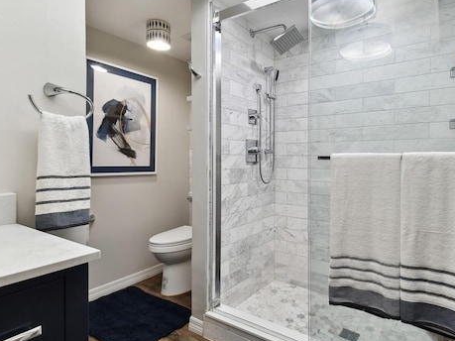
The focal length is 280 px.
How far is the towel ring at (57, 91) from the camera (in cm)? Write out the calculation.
Opposite edges: (27, 96), (93, 103)
True size ≈ 29.0 cm
Apparent size = √((93 − 27)² + (103 − 96)²) = 66 px
Distance from the camera = focal length × true size ÷ apparent size = 280 × 29.0 ÷ 66 = 123.0 cm
